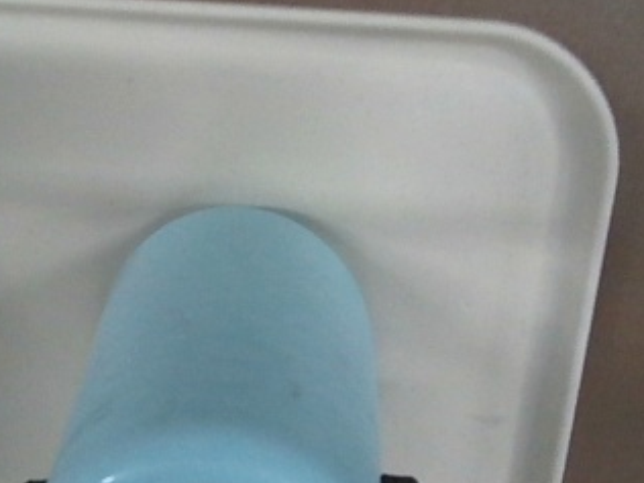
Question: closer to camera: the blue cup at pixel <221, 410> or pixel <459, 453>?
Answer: blue cup at pixel <221, 410>

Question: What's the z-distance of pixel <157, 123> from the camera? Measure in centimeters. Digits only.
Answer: 18.5

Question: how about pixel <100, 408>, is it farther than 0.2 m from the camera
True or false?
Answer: False.

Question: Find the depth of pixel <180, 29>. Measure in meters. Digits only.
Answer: 0.180

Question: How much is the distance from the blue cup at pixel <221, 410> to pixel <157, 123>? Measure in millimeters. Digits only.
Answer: 85

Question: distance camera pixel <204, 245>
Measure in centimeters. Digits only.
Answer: 17.6

